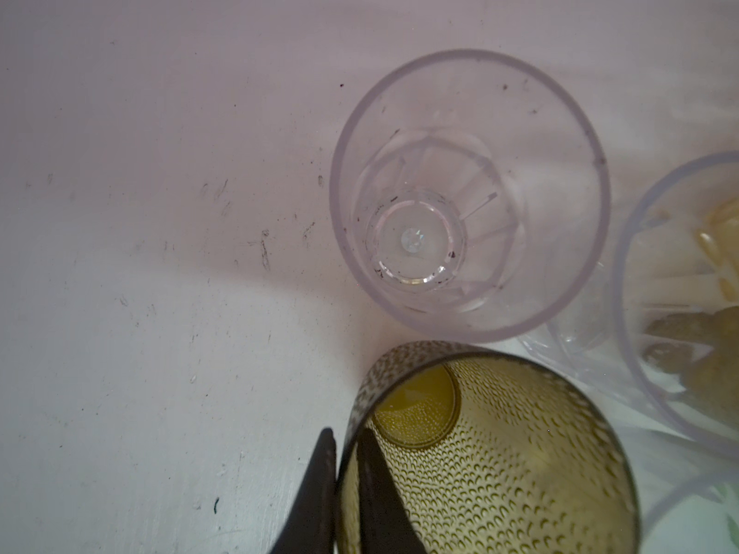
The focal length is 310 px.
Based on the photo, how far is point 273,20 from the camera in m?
0.188

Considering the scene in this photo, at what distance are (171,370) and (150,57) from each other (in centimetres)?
18.1

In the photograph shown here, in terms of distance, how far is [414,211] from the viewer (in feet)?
0.609

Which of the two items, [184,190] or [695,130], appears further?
[695,130]

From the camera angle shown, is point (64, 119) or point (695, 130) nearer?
point (64, 119)

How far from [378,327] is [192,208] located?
129mm

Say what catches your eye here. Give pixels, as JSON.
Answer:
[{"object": "brown-amber tumbler", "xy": [499, 455]}]

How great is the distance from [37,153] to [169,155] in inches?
3.21

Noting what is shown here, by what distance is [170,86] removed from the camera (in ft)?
0.596

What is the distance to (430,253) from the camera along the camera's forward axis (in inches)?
7.28

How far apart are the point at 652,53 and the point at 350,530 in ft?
0.932

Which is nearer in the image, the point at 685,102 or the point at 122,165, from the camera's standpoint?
the point at 122,165

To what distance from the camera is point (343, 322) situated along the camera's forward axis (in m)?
0.179

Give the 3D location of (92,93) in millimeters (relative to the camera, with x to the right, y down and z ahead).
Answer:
(-172, -107, 178)

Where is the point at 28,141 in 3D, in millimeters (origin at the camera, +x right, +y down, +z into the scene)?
(-210, -78, 174)

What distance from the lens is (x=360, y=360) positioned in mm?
179

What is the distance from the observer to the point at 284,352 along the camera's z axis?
176 mm

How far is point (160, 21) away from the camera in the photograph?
0.184m
